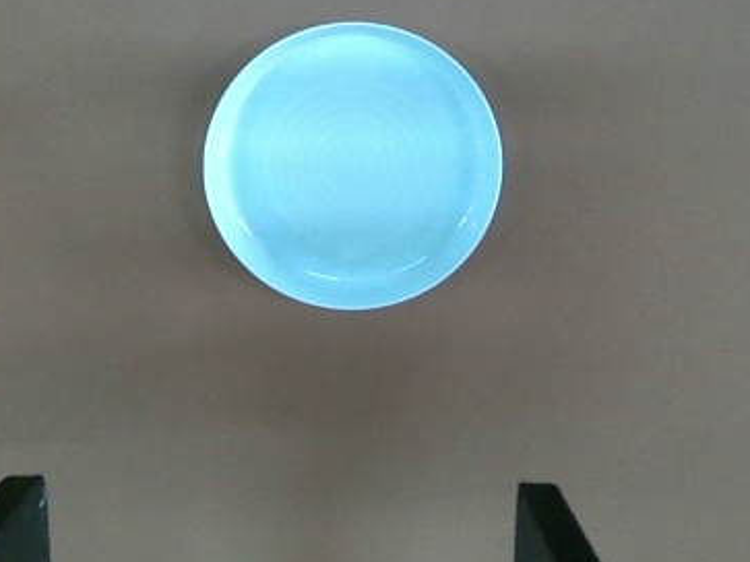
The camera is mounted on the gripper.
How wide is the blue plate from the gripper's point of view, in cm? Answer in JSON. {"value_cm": 18.6}
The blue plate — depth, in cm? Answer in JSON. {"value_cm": 50.9}
